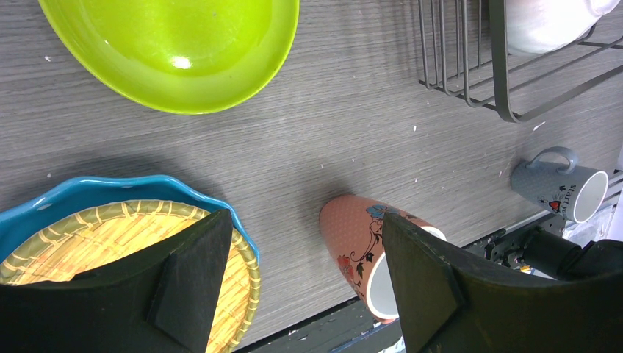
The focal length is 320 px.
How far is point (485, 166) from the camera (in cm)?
41.4
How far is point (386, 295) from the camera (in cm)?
24.6
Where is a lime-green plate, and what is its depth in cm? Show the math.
Position in the image: (186, 54)
Edges: (75, 56), (286, 56)
Apparent size = 286 − 75 = 211 px
Physical size ≈ 12.9 cm
Depth = focal length × physical size ÷ apparent size = 320 × 12.9 ÷ 211 = 19.6 cm
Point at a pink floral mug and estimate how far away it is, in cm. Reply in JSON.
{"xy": [353, 213], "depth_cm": 26.9}
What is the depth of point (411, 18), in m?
0.292
